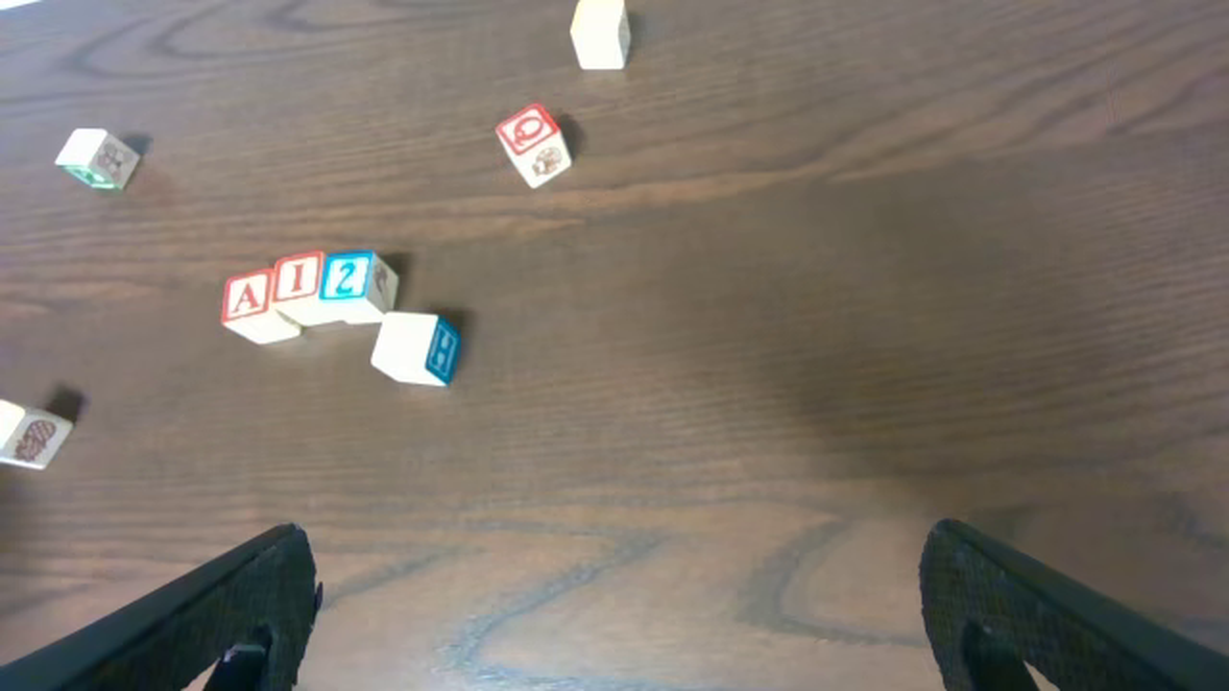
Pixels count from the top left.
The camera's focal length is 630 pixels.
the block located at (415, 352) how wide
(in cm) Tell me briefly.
4.2 cm or so.
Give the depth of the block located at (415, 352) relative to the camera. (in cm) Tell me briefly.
About 31.6 cm.
